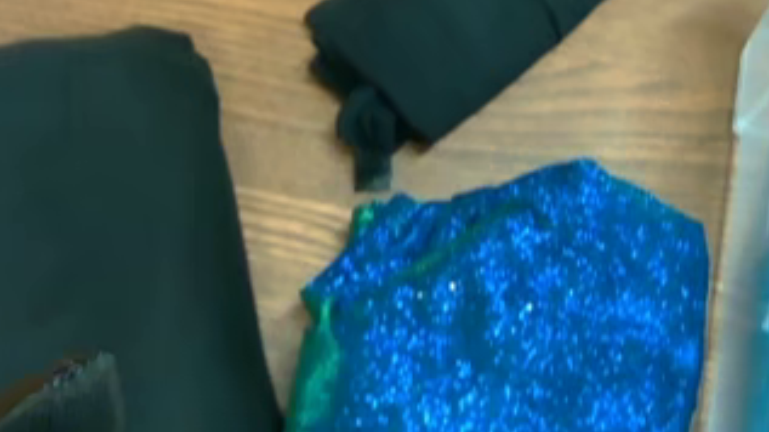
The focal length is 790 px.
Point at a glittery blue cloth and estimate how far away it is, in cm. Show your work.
Position in the image: (503, 348)
Edges: (302, 355), (702, 355)
Size in pixels = 702 - 302 = 400 px
Physical size ~ 17.5 cm
Distance from the camera = focal length * physical size / size in pixels = 790 * 17.5 / 400 = 34.6 cm
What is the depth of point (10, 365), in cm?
30.8
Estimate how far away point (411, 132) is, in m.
0.409
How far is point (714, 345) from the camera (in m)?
0.405
